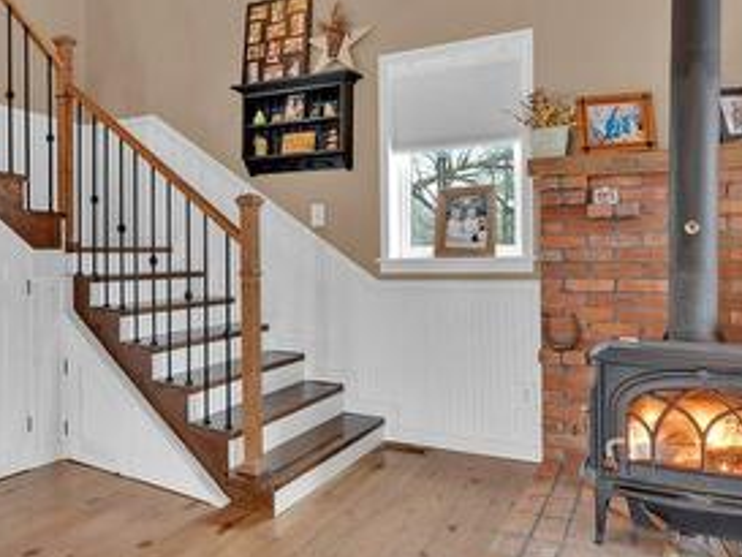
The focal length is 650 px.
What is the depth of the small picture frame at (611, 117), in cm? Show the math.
Edge pixels: (575, 121), (655, 121)
Actual span ≈ 36.2 cm
Span in pixels = 655 − 575 = 80 px
Depth = focal length × actual span / span in pixels = 650 × 36.2 / 80 = 294.1 cm
